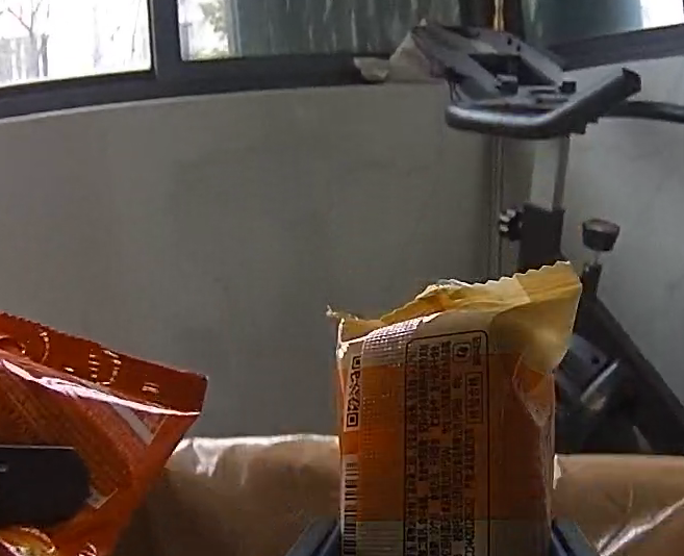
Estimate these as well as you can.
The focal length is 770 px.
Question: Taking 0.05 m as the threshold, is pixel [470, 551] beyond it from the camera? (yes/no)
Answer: yes

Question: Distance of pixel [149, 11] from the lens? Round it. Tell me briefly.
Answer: Maybe 1.3 m.

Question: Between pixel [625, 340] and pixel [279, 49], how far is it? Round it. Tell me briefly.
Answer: Just about 0.9 m.

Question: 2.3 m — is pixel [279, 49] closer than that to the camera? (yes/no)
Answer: yes

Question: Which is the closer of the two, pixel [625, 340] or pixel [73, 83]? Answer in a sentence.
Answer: Pixel [625, 340] is closest.

